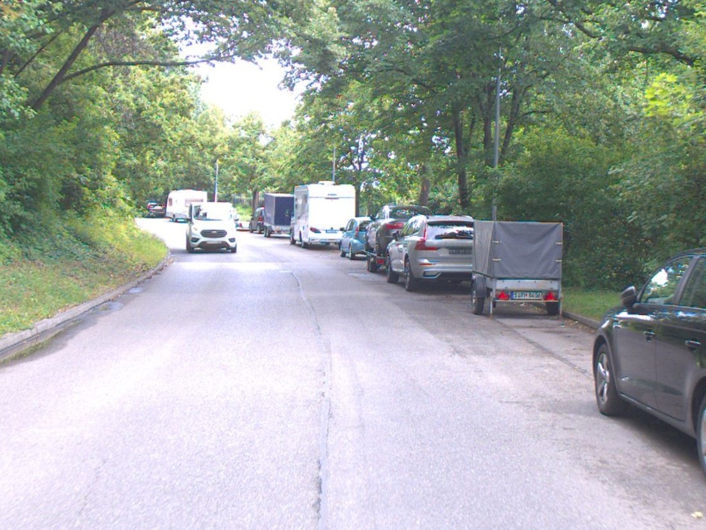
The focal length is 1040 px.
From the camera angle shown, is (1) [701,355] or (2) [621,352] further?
(2) [621,352]

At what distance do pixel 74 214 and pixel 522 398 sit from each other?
21.4m

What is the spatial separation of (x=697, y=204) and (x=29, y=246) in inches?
550

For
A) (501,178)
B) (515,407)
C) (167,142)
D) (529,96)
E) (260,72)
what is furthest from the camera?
(167,142)

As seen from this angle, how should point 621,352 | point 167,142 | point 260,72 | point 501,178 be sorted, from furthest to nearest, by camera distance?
point 167,142, point 260,72, point 501,178, point 621,352

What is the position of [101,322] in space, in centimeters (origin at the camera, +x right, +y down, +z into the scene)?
(-378, 82, 1598)

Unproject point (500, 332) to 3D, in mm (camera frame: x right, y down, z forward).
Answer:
(2112, 924, 14969)

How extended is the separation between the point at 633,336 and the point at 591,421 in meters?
0.79

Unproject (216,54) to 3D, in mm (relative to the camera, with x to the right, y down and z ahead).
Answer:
(-3925, -5791, 30201)

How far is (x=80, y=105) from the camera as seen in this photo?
31527mm

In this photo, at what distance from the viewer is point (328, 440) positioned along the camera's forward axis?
7.55 metres

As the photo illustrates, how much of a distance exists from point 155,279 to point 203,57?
749cm

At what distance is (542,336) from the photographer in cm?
1453

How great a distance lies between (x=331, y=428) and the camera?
8021 millimetres

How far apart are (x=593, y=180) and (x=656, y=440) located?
15214mm

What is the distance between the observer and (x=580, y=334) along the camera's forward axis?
15033 millimetres

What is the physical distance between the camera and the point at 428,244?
891 inches

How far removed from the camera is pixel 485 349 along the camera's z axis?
1301cm

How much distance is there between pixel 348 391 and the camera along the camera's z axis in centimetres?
973

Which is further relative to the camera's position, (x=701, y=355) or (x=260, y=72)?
(x=260, y=72)

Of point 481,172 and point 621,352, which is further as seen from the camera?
point 481,172

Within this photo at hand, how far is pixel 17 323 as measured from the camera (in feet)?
44.8

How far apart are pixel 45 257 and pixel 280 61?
9631mm
